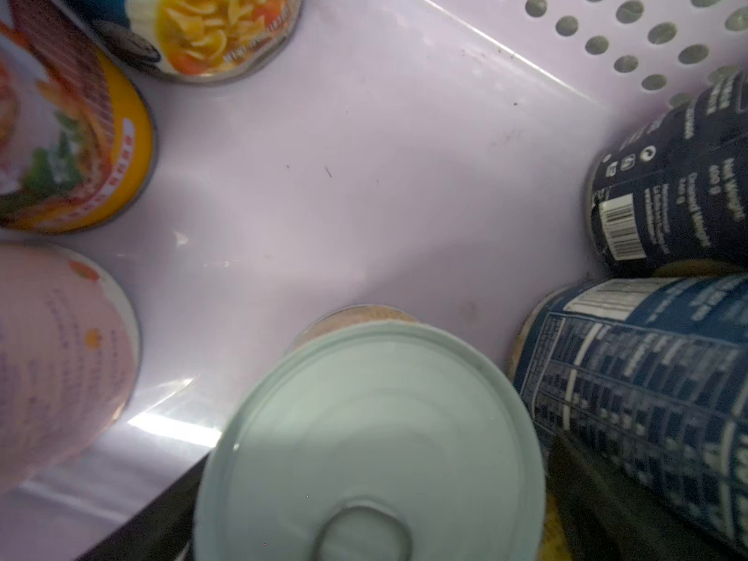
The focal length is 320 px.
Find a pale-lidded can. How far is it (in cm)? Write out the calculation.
Location: (371, 427)
Endpoints: (224, 432), (535, 432)
Apparent size = 535 - 224 = 311 px
True size ≈ 7.0 cm
Depth = focal length × true size / apparent size = 320 × 7.0 / 311 = 7.2 cm
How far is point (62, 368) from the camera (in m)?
0.086
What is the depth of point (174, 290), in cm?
11.9
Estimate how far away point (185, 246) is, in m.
0.120
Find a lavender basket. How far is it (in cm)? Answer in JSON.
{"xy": [628, 43], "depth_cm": 12.1}
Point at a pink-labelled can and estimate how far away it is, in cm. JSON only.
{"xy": [30, 363], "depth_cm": 7.8}
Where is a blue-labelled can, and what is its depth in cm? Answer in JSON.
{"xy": [701, 388], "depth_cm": 6.5}
